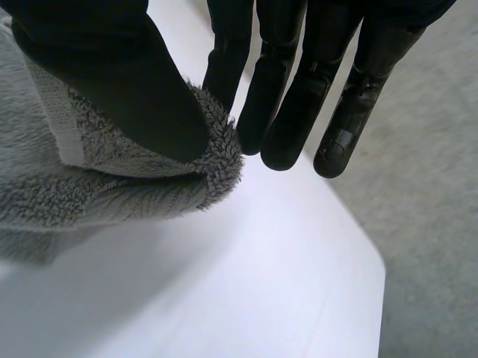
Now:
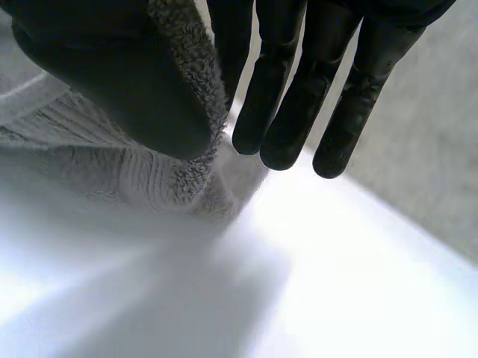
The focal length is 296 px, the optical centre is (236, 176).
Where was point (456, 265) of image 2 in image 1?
[332, 208]
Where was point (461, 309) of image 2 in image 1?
[305, 234]
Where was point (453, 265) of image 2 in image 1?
[329, 208]
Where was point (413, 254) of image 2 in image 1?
[296, 192]
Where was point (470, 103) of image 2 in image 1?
[390, 82]
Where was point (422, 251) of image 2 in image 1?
[307, 192]
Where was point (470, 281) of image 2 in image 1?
[334, 220]
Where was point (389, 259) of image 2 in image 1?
[268, 191]
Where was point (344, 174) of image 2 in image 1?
hidden
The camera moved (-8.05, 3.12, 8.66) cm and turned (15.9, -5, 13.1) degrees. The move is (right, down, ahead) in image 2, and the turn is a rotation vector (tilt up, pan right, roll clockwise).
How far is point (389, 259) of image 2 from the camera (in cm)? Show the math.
Same point in image 1: (268, 191)
Lens distortion: small
Corrected for the turn = (268, 191) rotated by (-15.9, 5, -13.1) degrees = (309, 265)
Shift in x = 309 - 389 = -80 px
Pixels from centre = 309 - 236 = 73 px
Depth = (focal length * move right - pixels from centre * move ahead) / shift = (296 * (-8.05) - 73 * 8.66) / (-80) = (-2382.8 - 632.18) / (-80) = -3014.98 / (-80) = 37.7 cm
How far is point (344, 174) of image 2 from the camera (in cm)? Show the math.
Same point in image 1: hidden, so can't triangulate
Estimated depth ~ 62.1 cm
